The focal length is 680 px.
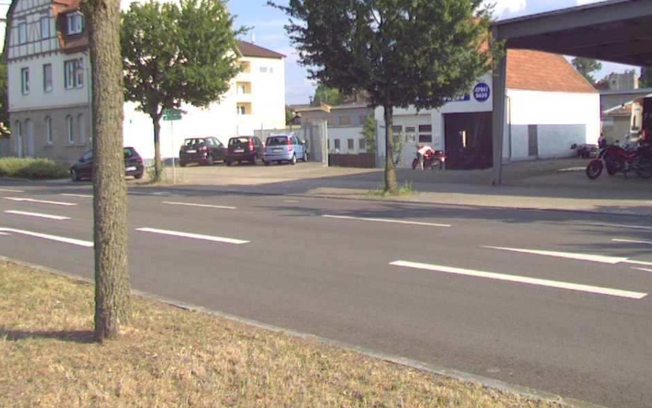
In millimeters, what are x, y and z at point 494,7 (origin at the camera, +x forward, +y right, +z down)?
(18988, 4836, -5442)

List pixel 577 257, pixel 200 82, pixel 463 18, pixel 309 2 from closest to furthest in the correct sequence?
1. pixel 577 257
2. pixel 463 18
3. pixel 309 2
4. pixel 200 82

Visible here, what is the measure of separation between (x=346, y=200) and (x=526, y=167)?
13.3m

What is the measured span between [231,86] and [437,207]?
1253 cm

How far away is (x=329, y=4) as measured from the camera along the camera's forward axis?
18742 mm

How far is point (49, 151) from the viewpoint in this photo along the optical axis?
40497mm

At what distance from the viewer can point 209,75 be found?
25.7m

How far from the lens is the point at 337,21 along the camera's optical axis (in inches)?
728

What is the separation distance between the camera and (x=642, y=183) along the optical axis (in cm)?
1944

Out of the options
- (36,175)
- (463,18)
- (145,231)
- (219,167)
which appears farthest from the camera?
(219,167)

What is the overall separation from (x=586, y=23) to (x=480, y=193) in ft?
17.8

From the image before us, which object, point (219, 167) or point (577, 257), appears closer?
point (577, 257)

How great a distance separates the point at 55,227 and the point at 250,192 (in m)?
9.24

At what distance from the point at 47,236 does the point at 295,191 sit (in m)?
10.5

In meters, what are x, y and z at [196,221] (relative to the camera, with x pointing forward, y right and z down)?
(14.32, -2.63, 0.33)

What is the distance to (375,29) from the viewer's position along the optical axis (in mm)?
18823

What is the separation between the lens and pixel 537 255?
879 cm

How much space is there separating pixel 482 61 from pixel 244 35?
12.0 meters

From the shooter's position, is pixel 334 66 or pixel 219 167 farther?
pixel 219 167

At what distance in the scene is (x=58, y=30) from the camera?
3835 cm

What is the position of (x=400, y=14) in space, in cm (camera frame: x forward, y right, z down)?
(1916, 215, -526)

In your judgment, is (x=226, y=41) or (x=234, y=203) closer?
(x=234, y=203)

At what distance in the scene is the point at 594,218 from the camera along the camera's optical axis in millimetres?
12993
